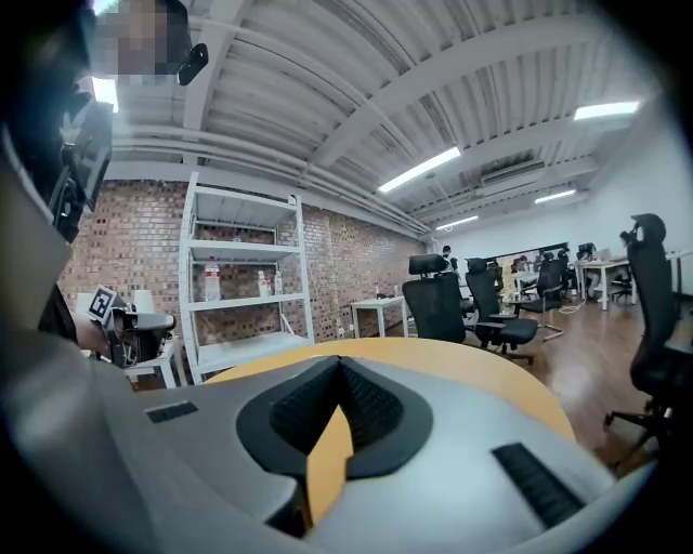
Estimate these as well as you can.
[request] What's the depth to the spot at pixel 212,289 (inches)?
[reply] 37.0 in.
[request] need distance the spot at pixel 358,344 to the spot at pixel 261,292
(Unit: inches)
[reply] 32.8 in.
[request] Length of the straight line joining the spot at pixel 231,233 and the spot at pixel 212,289 (inches)?
[reply] 32.4 in.
[request] How far is the spot at pixel 441,184 from where the picture was taken (inches)?
[reply] 110.7 in.
[request] Say which is nearer to the lens: the spot at pixel 481,333 or the spot at pixel 289,145.
[reply] The spot at pixel 481,333.
[request] What distance separates the spot at pixel 441,184 from the spot at pixel 289,145 (inches)?
[reply] 113.8 in.
[request] How much further away from here is the spot at pixel 261,292 than the spot at pixel 358,344 (inches)?
[reply] 16.2 in.
[request] What is the distance between the camera and the spot at pixel 231,233 (inches)?
[reply] 58.5 in.
